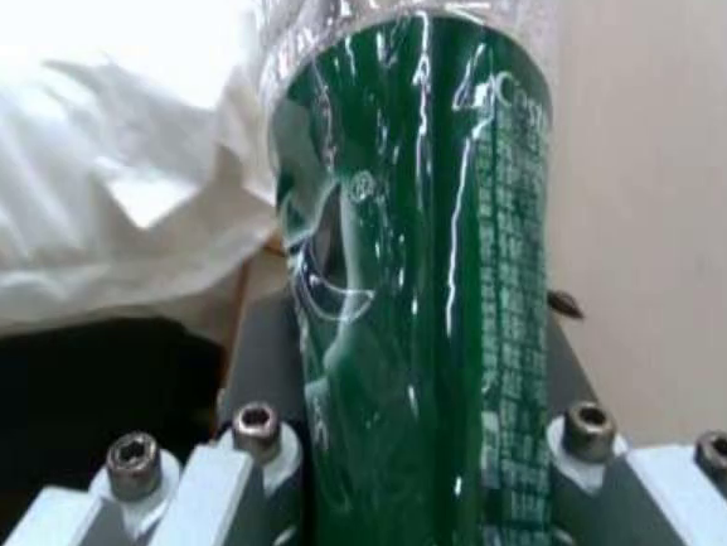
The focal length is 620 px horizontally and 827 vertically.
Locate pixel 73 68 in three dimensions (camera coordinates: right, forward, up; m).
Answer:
(-0.281, 0.583, 0.149)

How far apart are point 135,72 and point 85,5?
0.343 feet

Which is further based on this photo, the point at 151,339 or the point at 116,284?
the point at 151,339

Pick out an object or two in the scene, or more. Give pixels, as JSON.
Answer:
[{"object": "green label", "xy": [420, 323]}]

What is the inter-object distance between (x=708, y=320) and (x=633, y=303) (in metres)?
0.11

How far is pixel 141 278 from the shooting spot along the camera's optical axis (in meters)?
0.64

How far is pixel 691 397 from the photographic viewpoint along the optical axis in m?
0.95

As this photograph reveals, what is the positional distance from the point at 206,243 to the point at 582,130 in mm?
653

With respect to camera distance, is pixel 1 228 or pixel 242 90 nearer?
pixel 1 228

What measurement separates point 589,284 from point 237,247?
589 millimetres

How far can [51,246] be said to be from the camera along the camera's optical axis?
552 mm

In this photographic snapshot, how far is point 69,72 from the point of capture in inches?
22.85

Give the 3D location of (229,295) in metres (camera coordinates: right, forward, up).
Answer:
(-0.184, 0.836, -0.024)

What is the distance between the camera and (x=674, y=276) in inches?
38.20

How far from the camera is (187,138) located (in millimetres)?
622

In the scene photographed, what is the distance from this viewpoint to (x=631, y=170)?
1.00 metres

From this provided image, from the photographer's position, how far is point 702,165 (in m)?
0.96
